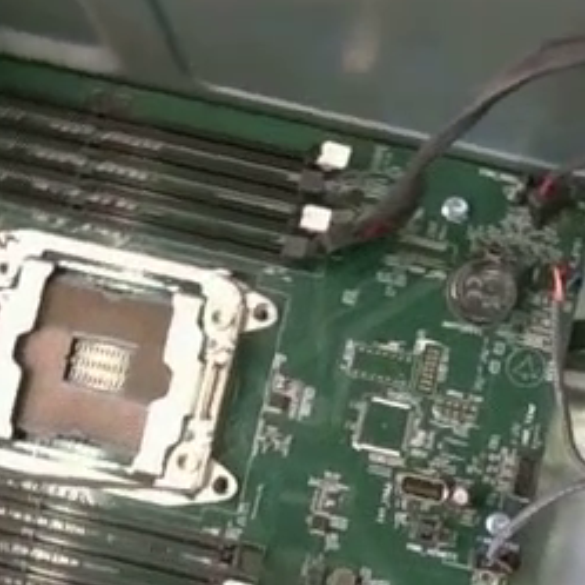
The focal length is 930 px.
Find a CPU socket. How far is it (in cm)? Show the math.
Position in the image: (95, 358)
Edges: (72, 480), (124, 249)
Size in pixels = √((124 - 72)² + (480 - 249)²) = 237 px
True size ≈ 7.5 cm
Distance = focal length × true size / size in pixels = 930 × 7.5 / 237 = 29.4 cm
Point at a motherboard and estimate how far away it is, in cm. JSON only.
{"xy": [43, 482], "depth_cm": 29.1}
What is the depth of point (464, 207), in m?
0.295
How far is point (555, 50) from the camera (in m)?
0.205
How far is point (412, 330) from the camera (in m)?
0.295
